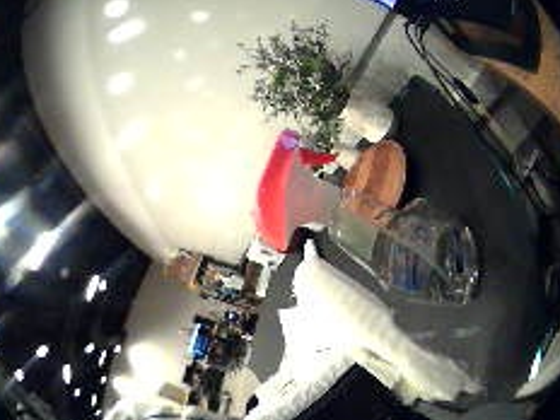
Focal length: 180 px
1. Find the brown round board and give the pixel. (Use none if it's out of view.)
377,175
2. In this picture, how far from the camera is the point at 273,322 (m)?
0.74
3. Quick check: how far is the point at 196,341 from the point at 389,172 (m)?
5.84
